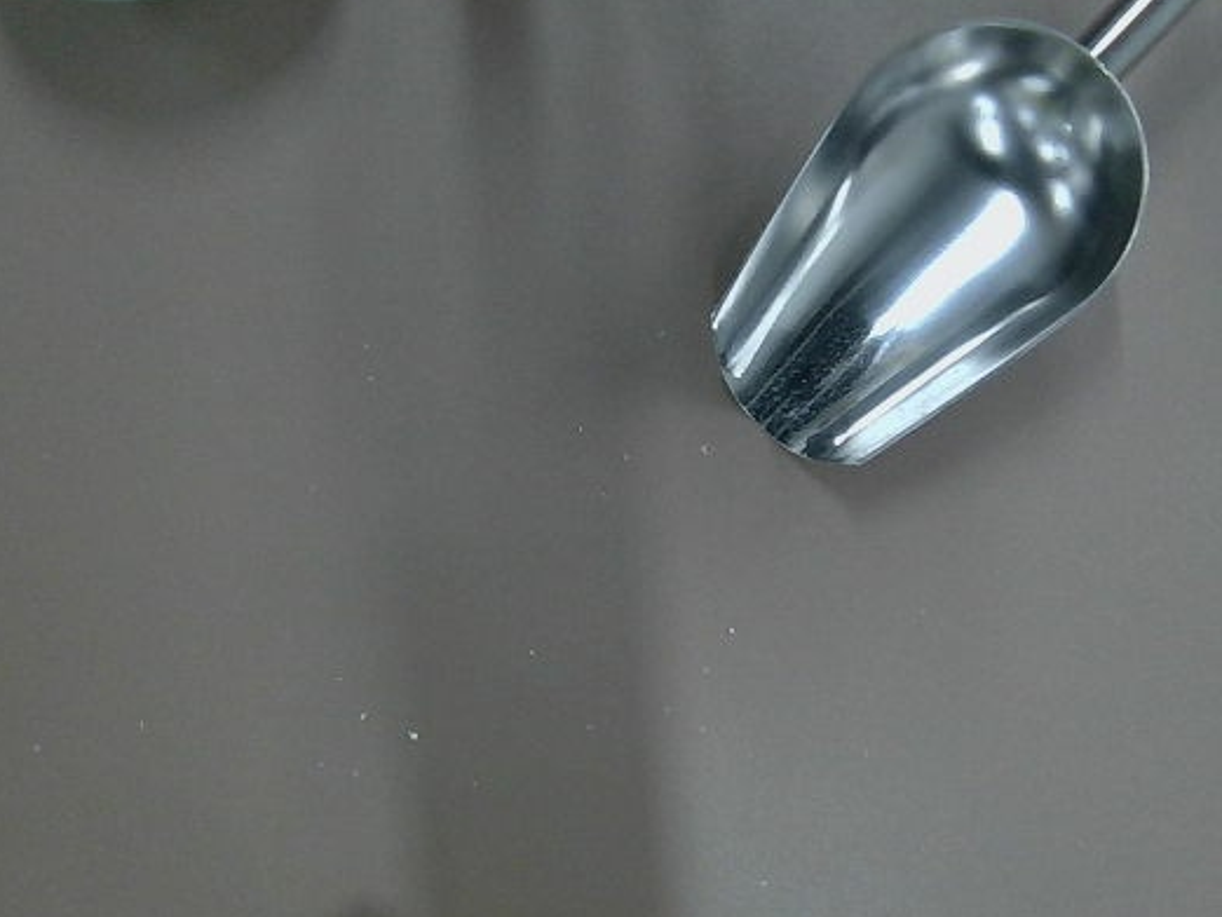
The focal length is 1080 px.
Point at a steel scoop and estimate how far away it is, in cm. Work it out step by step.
Location: (934, 242)
Opposite edges: (861, 87), (1111, 274)
Apparent span = √((1111 − 861)² + (274 − 87)²) = 312 px
Physical span ≈ 9.6 cm
Depth = focal length × physical span / apparent span = 1080 × 9.6 / 312 = 33.2 cm
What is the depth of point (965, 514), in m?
0.363
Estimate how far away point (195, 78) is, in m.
0.390
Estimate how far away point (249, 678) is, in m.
0.385
